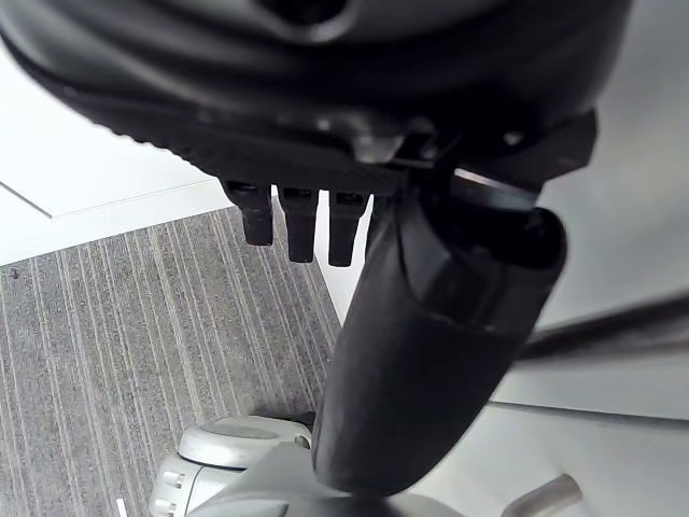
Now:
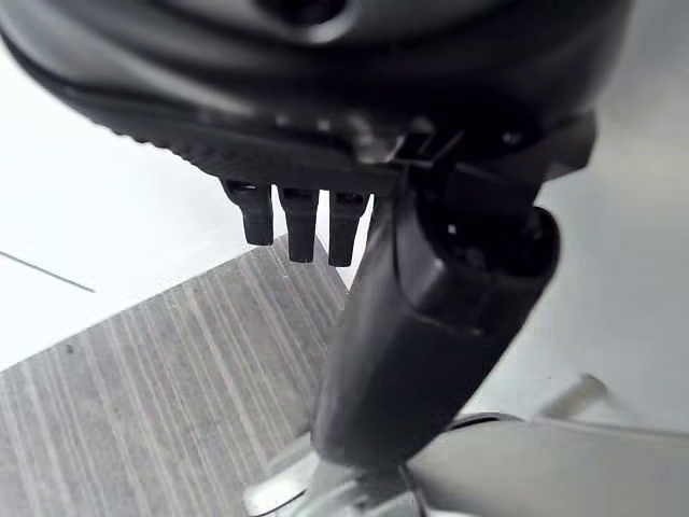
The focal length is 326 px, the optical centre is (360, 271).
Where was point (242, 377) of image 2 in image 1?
[194, 333]
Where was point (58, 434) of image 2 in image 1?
out of view
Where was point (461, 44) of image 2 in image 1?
on the gripper
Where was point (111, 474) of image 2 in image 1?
[37, 408]
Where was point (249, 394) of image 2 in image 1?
[197, 351]
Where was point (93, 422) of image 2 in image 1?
[27, 352]
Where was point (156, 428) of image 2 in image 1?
[93, 369]
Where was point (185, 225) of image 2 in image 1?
[160, 164]
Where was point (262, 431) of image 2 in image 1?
[204, 389]
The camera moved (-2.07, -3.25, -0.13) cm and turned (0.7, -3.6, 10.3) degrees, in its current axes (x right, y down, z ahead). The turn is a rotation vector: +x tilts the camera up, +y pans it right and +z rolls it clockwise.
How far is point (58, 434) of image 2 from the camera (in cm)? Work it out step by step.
Same point in image 1: out of view, so can't triangulate
Depth: about 63.7 cm
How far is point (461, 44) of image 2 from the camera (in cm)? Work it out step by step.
Same point in image 1: it moves with the camera, so can't triangulate
Depth: about 4.1 cm
